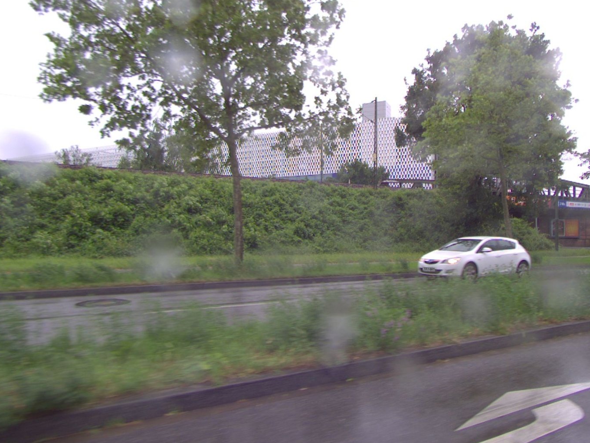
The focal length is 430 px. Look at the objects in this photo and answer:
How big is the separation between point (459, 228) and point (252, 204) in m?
16.2

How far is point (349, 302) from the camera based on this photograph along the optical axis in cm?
563

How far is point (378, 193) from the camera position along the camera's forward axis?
39.3 m

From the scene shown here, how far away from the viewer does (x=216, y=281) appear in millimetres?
11922

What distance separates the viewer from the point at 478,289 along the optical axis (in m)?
5.99

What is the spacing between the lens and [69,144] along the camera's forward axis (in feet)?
239

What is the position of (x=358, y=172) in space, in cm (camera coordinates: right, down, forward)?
(1178, -872, 7869)

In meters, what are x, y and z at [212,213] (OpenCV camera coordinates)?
(-5.27, -0.47, 27.82)

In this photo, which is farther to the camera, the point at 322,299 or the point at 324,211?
the point at 324,211

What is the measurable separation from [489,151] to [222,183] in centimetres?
1842

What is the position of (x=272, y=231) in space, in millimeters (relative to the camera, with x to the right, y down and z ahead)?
(-1468, 626, 28358)

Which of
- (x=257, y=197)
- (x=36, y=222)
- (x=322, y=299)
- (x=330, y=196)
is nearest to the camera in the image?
(x=322, y=299)

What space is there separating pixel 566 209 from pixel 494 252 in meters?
59.5

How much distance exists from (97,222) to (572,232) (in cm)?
6325

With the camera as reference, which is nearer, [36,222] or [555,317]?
[555,317]

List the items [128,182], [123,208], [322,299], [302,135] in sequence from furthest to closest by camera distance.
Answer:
[128,182]
[123,208]
[302,135]
[322,299]

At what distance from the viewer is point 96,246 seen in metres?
22.7

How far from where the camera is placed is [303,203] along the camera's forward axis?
33.2m

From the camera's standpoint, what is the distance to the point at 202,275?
1213 centimetres

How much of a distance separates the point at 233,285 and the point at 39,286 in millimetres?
4611

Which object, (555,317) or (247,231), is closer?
(555,317)

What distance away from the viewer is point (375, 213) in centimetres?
3470

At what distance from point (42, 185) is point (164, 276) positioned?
17734mm
